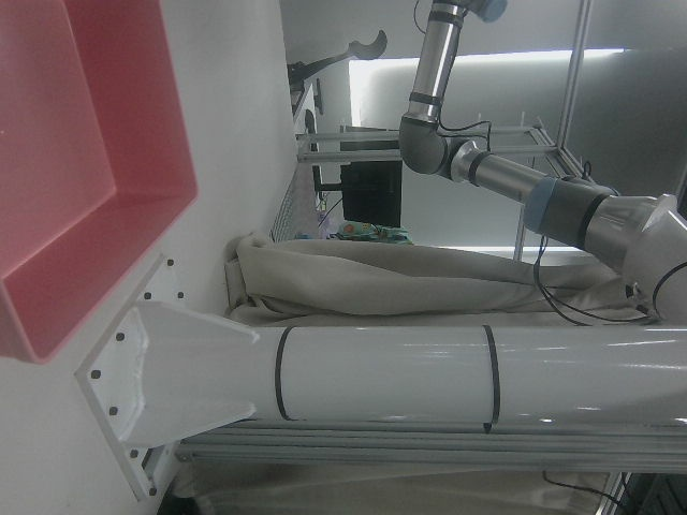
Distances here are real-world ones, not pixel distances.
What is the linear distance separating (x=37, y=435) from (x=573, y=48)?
5.340ft

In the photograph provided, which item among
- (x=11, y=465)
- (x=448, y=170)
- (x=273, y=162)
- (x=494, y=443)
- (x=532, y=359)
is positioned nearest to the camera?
(x=11, y=465)

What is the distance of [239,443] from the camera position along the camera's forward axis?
757 millimetres

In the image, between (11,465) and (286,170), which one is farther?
(286,170)

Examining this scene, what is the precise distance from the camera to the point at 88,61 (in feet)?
1.755

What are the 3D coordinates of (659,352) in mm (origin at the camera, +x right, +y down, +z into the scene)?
(374, 116, 590)

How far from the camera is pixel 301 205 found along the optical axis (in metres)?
1.845

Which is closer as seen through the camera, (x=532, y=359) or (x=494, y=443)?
(x=532, y=359)

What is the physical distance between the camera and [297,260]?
3.207 feet

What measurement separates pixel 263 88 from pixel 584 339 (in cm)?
104.4

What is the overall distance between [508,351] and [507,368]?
0.072 ft

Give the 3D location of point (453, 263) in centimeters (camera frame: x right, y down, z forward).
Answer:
(23.2, 1.8, 106.5)

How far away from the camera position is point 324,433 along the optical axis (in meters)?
0.744

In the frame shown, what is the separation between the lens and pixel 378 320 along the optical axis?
3.293ft

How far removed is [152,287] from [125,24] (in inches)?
12.82

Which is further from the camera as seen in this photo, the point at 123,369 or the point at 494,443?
the point at 494,443

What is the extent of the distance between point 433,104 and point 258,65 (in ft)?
1.517

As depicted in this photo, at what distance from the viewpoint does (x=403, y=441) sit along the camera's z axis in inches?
28.51

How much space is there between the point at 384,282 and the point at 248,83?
0.597m

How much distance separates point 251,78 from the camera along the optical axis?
121.3 cm

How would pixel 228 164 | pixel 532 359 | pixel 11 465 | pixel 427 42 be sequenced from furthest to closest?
pixel 427 42 → pixel 228 164 → pixel 532 359 → pixel 11 465

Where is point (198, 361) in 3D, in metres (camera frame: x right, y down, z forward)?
(-0.187, 0.134, 0.627)

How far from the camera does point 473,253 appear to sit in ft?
3.517
